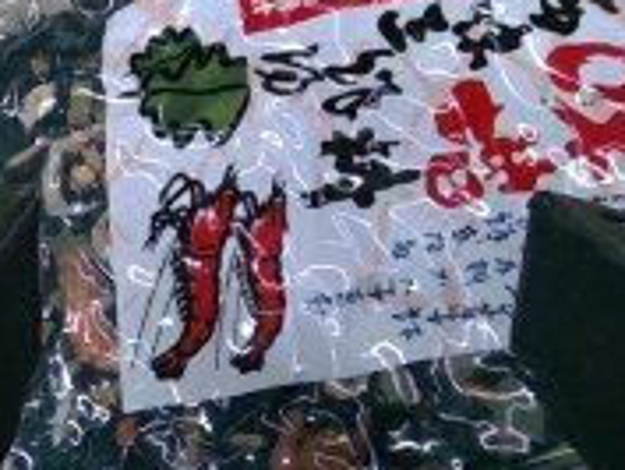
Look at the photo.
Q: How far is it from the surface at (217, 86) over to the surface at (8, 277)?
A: 93 mm
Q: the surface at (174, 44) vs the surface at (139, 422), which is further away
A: The surface at (174, 44)
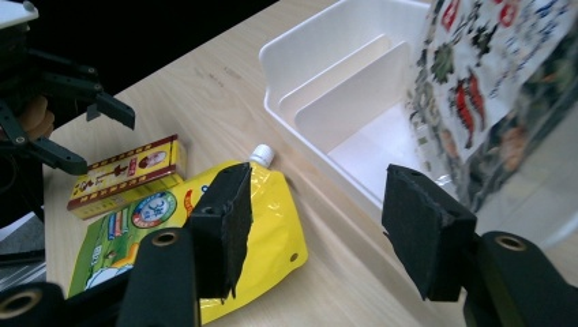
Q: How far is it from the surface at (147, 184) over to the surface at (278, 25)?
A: 342 mm
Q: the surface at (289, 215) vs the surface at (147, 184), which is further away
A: The surface at (147, 184)
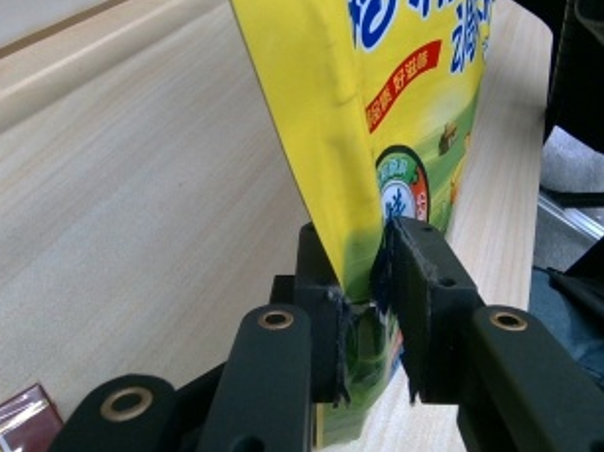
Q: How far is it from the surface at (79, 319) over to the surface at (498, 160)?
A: 249 mm
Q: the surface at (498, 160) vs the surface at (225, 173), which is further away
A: The surface at (498, 160)
